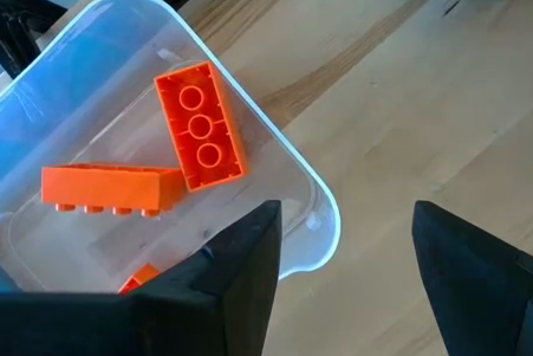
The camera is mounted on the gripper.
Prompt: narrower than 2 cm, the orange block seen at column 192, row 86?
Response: no

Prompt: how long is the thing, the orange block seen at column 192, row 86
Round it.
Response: 6 cm

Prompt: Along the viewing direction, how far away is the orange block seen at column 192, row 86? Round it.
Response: 20 cm

